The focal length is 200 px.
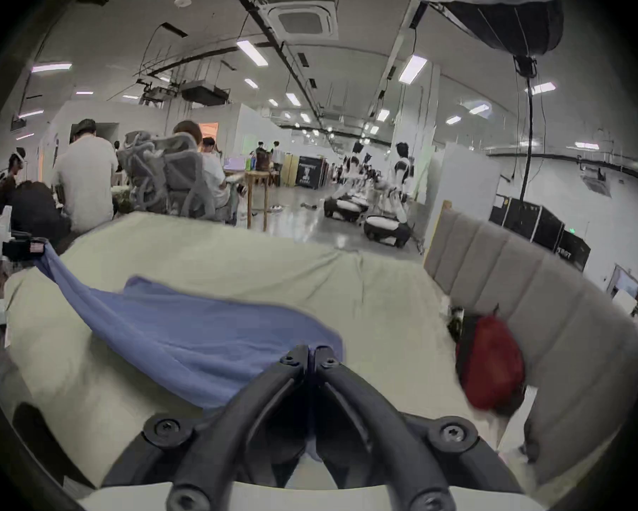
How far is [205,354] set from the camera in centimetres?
33.0

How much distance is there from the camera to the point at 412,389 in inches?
13.19

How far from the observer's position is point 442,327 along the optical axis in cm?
53.3

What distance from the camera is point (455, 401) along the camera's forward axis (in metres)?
0.30

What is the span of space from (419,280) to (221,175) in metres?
1.22

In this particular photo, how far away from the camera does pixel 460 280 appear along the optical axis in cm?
63.3

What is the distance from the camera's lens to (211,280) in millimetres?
561

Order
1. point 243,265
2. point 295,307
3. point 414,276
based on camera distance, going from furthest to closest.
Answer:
1. point 414,276
2. point 243,265
3. point 295,307

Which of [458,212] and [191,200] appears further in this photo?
[191,200]

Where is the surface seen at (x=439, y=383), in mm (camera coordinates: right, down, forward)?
(277, 289, 346)

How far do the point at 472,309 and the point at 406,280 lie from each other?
0.31 meters

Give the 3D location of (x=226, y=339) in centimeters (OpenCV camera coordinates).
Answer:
(-20.2, 18.2, 38.5)

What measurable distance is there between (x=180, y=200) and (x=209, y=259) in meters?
0.72

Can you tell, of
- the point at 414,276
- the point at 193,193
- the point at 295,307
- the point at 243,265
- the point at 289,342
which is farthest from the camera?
the point at 193,193

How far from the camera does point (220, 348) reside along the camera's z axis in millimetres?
359

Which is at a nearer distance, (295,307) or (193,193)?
(295,307)

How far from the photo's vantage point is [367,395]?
2.44 inches

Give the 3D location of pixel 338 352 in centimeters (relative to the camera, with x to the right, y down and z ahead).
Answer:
(4.3, 21.5, 41.5)

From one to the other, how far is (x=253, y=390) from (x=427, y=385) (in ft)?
1.48

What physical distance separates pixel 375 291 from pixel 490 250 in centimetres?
42.5

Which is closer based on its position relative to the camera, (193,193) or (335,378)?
(335,378)

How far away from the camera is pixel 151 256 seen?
1.985 feet

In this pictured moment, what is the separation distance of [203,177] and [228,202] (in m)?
0.31
